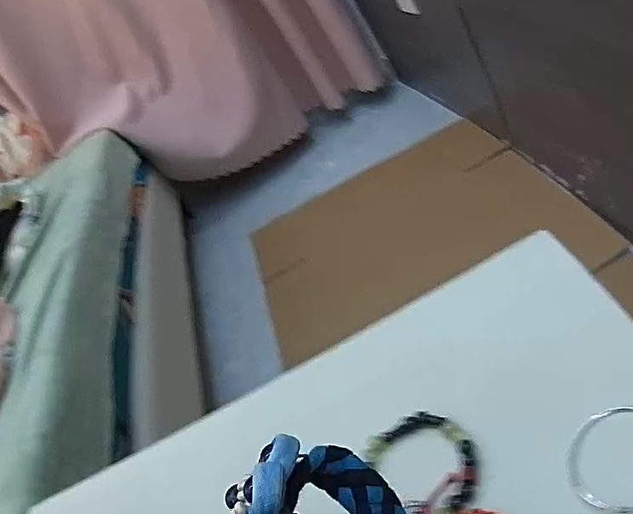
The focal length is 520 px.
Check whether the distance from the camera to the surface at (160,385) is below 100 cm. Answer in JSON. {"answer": true}
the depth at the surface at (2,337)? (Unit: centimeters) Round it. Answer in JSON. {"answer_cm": 63}
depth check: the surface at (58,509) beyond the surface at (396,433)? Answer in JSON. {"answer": true}
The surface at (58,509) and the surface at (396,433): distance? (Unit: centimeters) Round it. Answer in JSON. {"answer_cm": 27}
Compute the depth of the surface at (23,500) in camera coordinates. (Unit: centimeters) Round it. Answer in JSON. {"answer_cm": 38}
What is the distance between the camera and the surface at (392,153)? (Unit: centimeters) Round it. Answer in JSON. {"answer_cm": 140}
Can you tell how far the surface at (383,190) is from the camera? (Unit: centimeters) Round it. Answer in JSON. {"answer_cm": 128}
